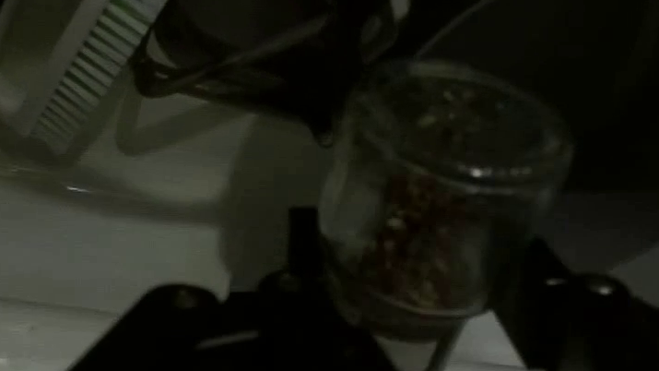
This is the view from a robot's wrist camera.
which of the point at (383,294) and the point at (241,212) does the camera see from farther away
Comparing the point at (241,212) and the point at (383,294), the more distant object is the point at (241,212).
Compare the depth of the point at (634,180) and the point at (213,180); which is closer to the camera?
The point at (634,180) and the point at (213,180) differ in depth, and the closer of them is the point at (634,180).
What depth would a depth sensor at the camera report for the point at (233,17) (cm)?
The camera depth at the point at (233,17) is 34.5 centimetres.
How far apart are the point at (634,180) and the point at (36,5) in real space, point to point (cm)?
The distance from the point at (634,180) to the point at (36,5) is 28.9 centimetres.
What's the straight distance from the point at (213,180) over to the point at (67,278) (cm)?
Taking depth into account, the point at (213,180) and the point at (67,278) are 9.8 centimetres apart.
